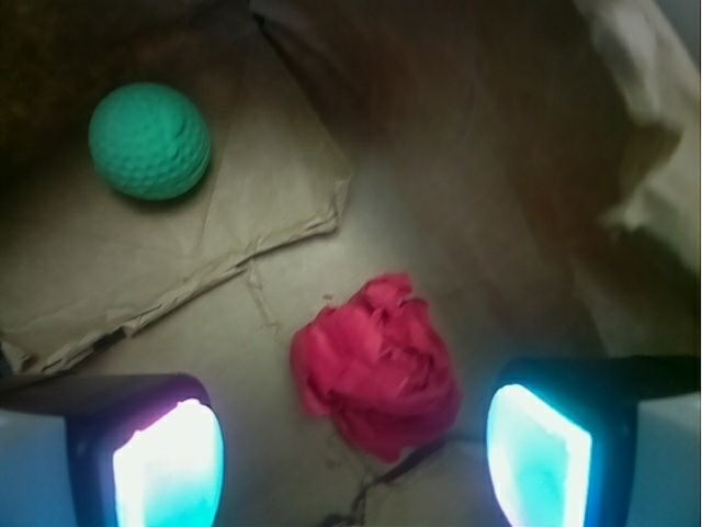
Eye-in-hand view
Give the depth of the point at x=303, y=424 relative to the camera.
13.6 cm.
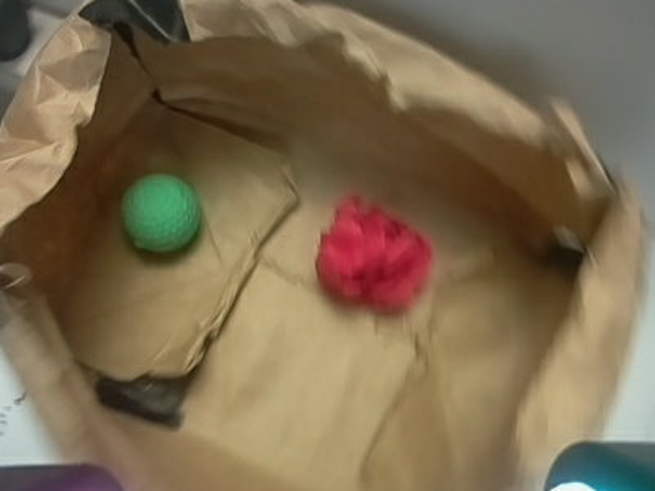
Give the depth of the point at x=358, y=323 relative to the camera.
28.4 cm.
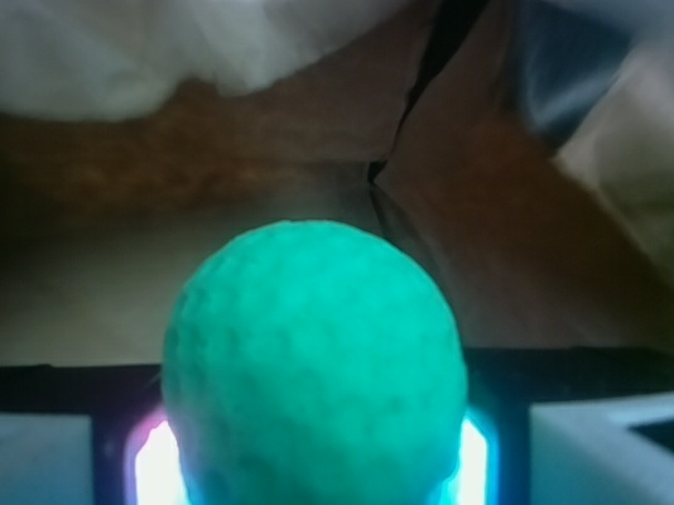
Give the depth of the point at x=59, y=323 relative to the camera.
13.4 cm.
